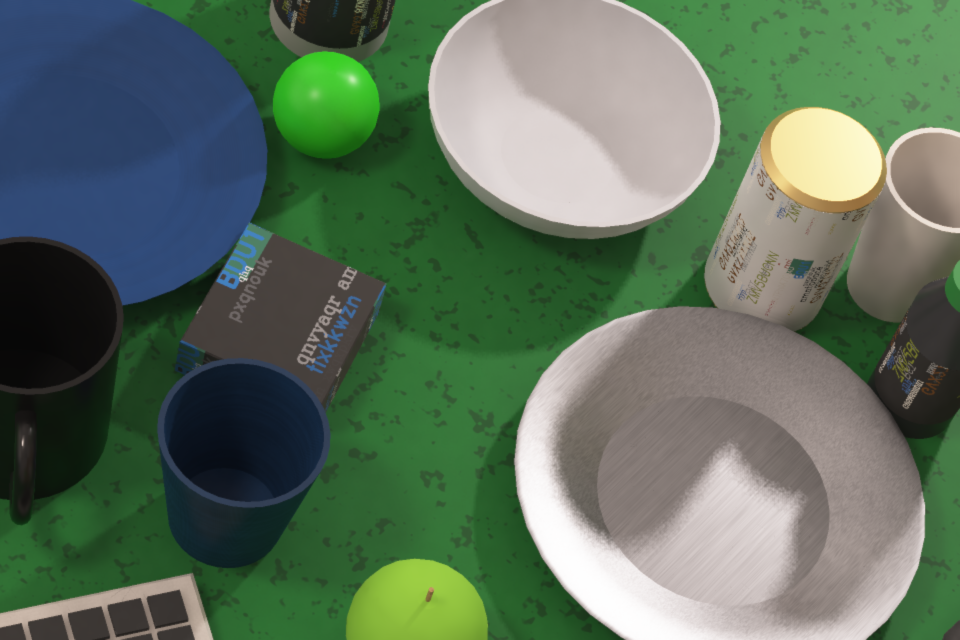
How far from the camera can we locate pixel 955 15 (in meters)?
1.612

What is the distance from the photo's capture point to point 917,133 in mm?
1424

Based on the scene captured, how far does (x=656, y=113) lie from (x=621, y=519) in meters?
0.253

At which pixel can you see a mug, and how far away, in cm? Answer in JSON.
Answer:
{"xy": [49, 349], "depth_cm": 136.2}

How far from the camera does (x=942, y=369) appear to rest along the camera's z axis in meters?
1.384

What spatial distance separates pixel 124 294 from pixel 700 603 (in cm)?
32.7

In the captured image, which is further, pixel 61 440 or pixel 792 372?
pixel 792 372

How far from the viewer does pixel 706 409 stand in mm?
1420

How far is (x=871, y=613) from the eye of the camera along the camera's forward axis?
53.33 inches

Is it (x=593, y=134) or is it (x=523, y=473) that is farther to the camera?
(x=593, y=134)

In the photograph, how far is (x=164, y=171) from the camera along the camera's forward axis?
4.724 ft

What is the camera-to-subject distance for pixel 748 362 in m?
1.432

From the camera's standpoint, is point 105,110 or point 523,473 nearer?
point 523,473

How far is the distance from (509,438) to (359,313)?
3.93 inches

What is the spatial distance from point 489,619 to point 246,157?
284 mm

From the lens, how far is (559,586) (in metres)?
1.351

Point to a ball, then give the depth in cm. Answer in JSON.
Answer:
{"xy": [326, 105], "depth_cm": 142.5}

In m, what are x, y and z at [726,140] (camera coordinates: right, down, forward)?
(0.138, -0.100, 1.527)

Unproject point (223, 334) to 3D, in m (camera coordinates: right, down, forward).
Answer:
(-0.128, 0.007, 1.362)
